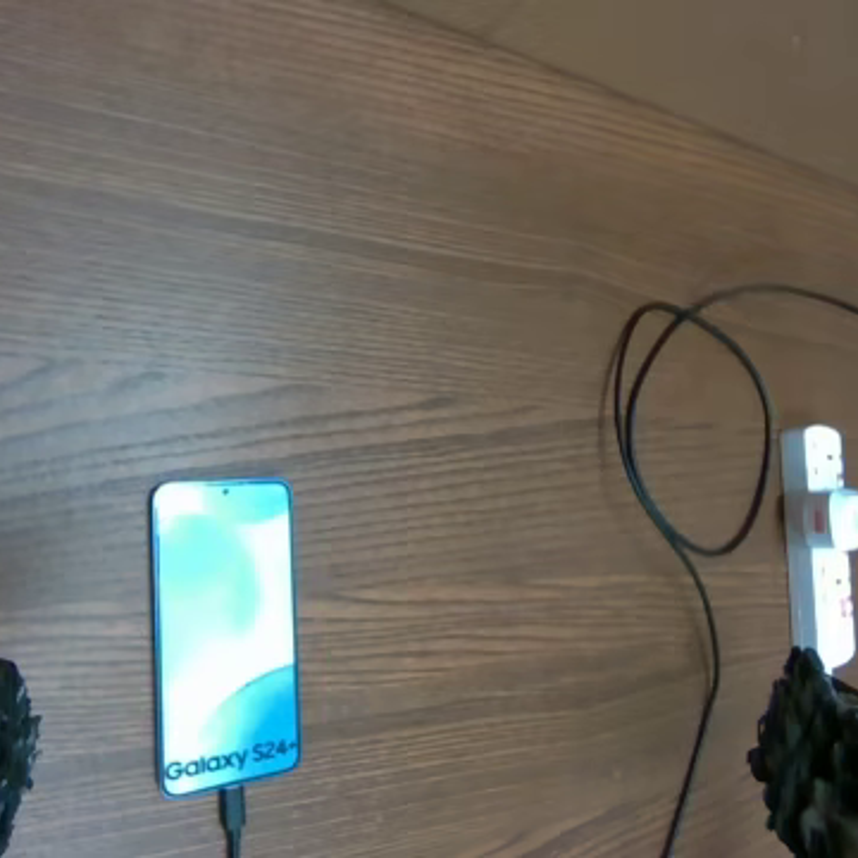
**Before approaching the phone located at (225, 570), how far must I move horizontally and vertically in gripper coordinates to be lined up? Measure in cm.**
It's 9.7 cm left and 17.5 cm down.

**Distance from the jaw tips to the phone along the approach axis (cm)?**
About 26.4 cm along the axis.

